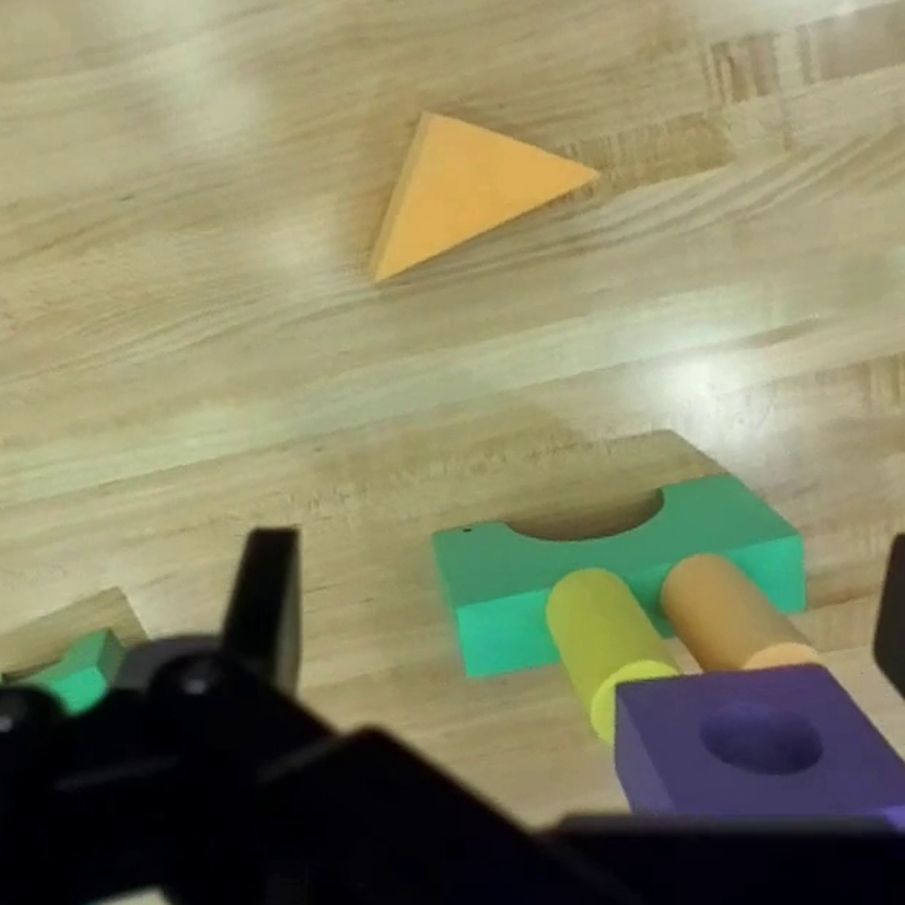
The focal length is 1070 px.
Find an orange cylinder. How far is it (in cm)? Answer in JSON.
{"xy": [735, 632], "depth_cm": 40.2}
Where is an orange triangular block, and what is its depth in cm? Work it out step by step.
Pixel: (477, 179)
Opposite edges: (433, 115), (488, 230)
Span in pixels = sqrt((488 - 433)^2 + (230 - 115)^2) = 127 px
Physical span: about 5.1 cm
Depth = focal length * physical span / span in pixels = 1070 * 5.1 / 127 = 43.0 cm
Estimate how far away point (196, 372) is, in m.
0.49
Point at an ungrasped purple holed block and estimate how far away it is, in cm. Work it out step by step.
Pixel: (748, 745)
Opposite edges: (617, 732), (892, 750)
Span in pixels = sqrt((892 - 617)^2 + (750 - 732)^2) = 276 px
Physical span: about 8.6 cm
Depth = focal length * physical span / span in pixels = 1070 * 8.6 / 276 = 33.3 cm
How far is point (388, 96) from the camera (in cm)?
45.5
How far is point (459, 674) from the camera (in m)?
0.56
